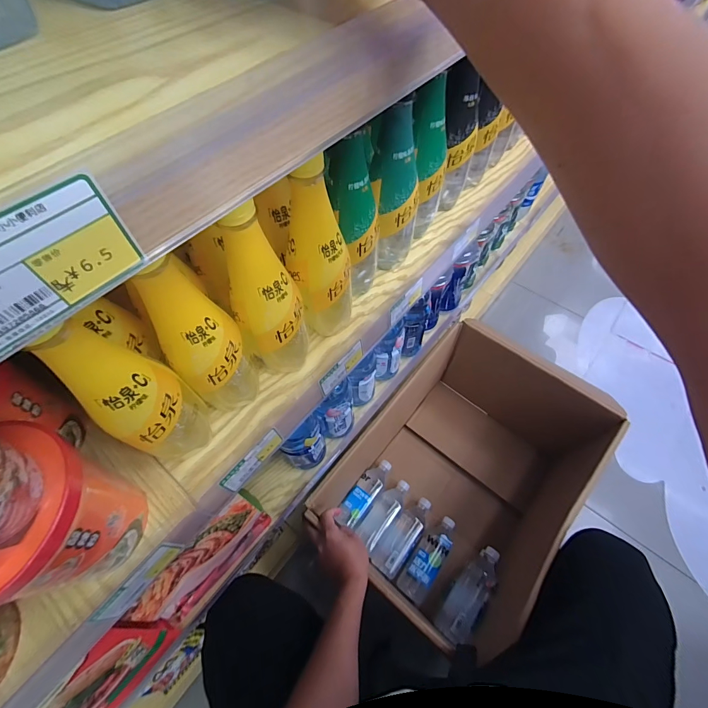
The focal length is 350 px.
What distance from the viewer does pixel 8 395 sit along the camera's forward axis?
0.279 metres

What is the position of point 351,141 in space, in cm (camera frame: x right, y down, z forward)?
(-0.2, -18.3, 30.4)

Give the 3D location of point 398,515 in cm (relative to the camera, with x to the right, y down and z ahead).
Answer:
(11.5, 41.9, 91.3)

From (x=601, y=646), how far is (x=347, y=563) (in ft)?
1.386

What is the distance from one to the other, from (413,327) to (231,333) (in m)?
0.395

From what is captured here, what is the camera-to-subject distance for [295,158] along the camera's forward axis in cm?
17.6

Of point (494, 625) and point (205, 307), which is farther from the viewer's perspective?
point (494, 625)

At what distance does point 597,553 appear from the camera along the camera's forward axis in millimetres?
621

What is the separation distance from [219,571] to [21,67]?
23.76 inches

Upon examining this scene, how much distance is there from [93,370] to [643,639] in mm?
823

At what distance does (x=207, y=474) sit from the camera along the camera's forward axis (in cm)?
34.7

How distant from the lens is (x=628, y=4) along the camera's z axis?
0.123 m

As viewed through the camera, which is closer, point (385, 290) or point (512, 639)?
point (385, 290)

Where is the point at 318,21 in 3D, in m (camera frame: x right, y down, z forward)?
(-0.021, -0.195, 0.207)

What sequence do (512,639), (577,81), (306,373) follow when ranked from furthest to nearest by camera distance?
1. (512,639)
2. (306,373)
3. (577,81)

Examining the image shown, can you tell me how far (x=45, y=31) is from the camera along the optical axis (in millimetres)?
203

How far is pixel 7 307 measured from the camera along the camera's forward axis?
114 mm

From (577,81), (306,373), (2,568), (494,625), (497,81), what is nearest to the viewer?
(577,81)

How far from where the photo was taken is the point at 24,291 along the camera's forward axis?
115mm

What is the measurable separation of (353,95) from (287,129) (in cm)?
4.6

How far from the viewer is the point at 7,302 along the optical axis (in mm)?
113

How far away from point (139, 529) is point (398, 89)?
0.390 meters
